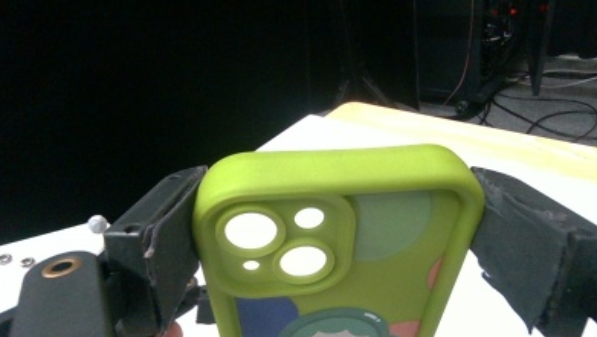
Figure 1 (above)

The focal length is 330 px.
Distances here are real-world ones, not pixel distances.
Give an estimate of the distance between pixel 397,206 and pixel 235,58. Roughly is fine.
114cm
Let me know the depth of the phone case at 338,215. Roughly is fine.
8cm
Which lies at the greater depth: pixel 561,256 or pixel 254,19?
pixel 254,19
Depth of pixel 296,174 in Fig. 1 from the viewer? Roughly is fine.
8cm
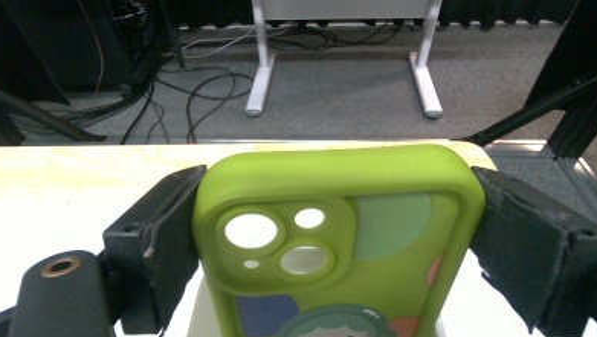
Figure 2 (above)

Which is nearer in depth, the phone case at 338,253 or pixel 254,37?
the phone case at 338,253
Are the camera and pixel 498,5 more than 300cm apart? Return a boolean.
false
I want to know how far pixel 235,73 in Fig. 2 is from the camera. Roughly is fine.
163cm
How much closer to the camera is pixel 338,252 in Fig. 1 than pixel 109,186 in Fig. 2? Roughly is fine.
24cm
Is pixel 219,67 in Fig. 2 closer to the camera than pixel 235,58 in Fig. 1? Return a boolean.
false
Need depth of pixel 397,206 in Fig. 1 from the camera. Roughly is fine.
8cm
